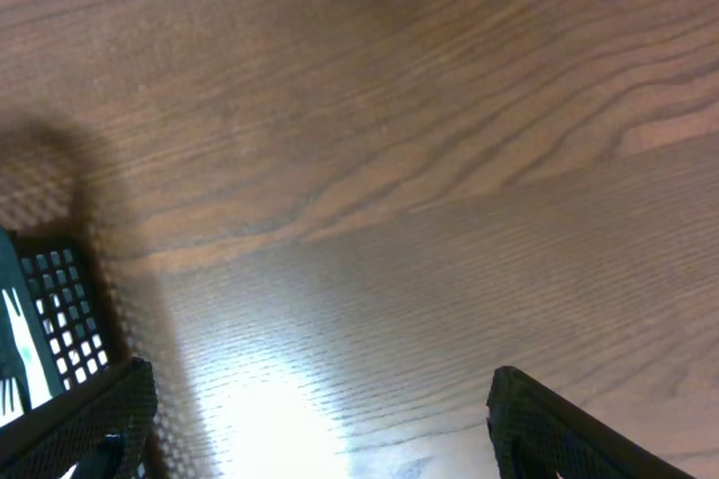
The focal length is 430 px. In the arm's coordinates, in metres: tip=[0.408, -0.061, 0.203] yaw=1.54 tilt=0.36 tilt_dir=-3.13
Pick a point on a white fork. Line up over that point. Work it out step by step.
White fork: at (7, 407)
Spot straight below the gripper: (324, 266)
Offset right in the picture ≈ -0.232 m
Offset up in the picture ≈ -0.106 m
Picture right, in the arm's axes = (cos(yaw), sin(yaw)) = (cos(1.54), sin(1.54)) = (0.031, 1.000)
Picture up, in the arm's axes = (-sin(yaw), cos(yaw)) = (-1.000, 0.031)
Move = offset right × picture right + offset up × picture up = -0.232 × (0.031, 1.000) + (-0.106) × (-1.000, 0.031) = (0.099, -0.235) m
Goal = tip + move = (0.408, -0.061) + (0.099, -0.235) = (0.507, -0.296) m
Distance to move = √(0.099² + (-0.235)²) = 0.255 m
Lined up before the move (within 0.02 m)? 0.255 ≥ 0.02, so no
